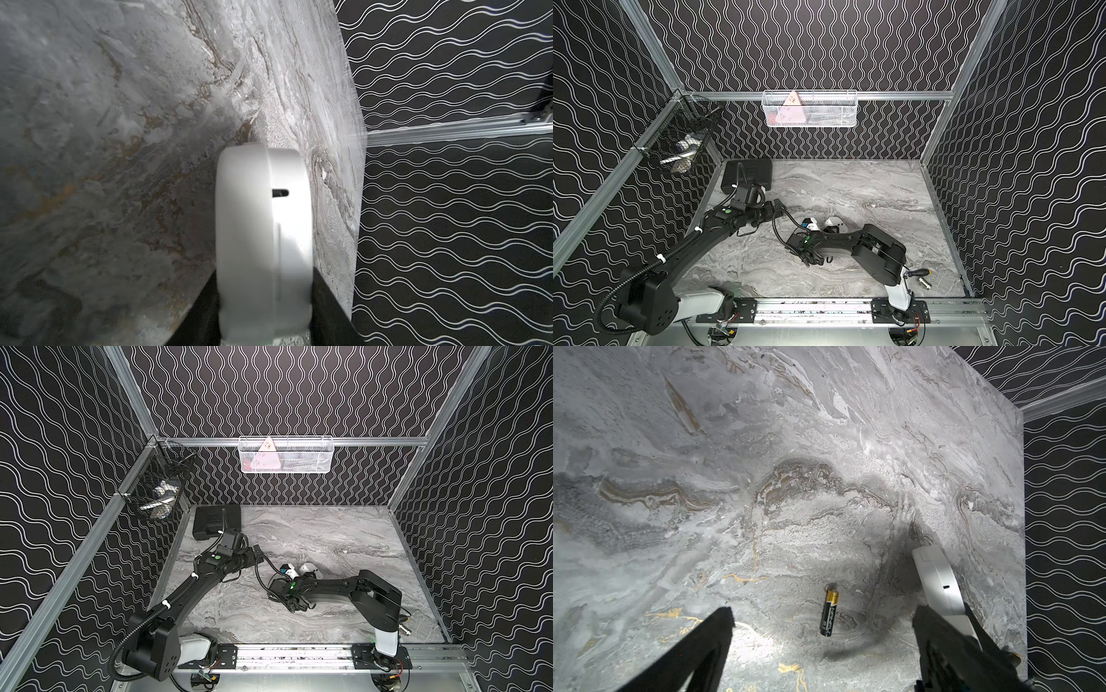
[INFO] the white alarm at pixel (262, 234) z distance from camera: 0.073 metres
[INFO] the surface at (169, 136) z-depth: 0.121 metres
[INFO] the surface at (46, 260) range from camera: 0.079 metres
